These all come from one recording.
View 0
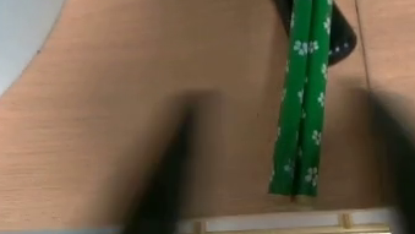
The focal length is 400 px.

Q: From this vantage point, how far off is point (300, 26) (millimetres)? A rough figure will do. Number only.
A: 142
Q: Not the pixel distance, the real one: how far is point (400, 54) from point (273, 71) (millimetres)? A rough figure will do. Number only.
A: 49
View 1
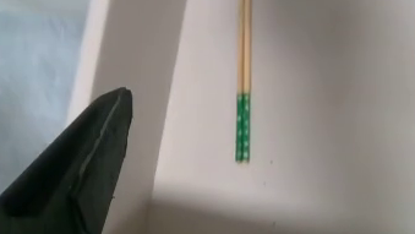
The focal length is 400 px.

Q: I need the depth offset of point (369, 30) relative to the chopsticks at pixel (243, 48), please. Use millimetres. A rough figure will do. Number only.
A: -62
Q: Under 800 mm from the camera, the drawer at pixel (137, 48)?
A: yes
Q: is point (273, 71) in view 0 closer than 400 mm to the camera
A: yes
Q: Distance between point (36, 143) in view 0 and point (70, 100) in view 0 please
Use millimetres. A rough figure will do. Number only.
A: 22
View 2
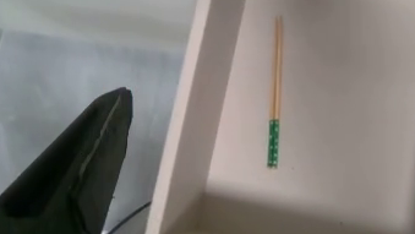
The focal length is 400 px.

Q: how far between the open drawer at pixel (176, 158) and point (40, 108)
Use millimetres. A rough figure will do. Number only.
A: 787
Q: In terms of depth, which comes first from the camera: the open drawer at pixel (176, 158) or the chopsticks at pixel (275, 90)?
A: open drawer
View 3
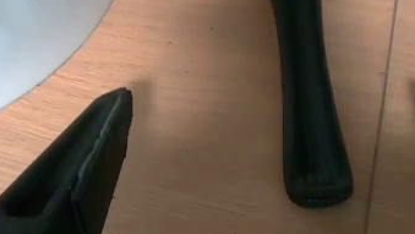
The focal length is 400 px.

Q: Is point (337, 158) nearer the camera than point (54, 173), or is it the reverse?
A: point (54, 173)
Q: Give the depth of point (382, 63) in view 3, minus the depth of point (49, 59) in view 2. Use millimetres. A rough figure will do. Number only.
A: -1041
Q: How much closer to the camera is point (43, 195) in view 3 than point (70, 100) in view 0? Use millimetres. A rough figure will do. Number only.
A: 86
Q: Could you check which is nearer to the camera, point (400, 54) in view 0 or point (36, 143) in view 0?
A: point (400, 54) in view 0
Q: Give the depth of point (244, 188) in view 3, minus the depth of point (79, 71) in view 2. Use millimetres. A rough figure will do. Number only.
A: -1007
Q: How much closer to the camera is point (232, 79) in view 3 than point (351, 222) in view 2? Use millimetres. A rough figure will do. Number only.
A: 407
